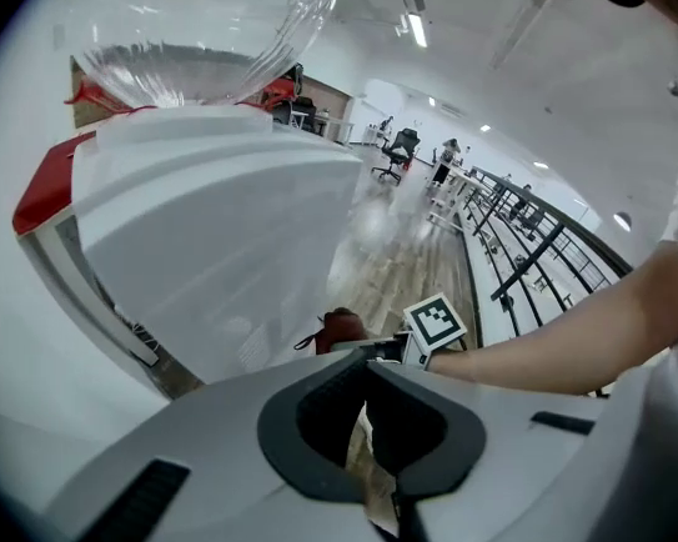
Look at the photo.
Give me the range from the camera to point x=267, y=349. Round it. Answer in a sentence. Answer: It's about 28 centimeters away.
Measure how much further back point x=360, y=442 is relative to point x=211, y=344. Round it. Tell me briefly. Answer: Something like 46 centimeters.
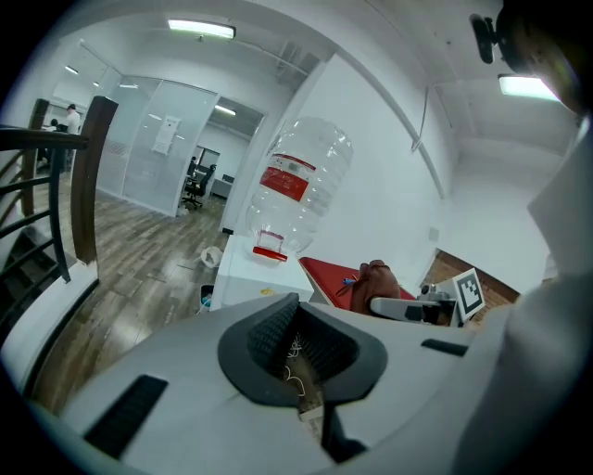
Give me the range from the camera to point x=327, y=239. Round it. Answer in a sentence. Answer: It's about 96 centimeters away.
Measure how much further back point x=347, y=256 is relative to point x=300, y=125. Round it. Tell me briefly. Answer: Something like 75 centimeters.
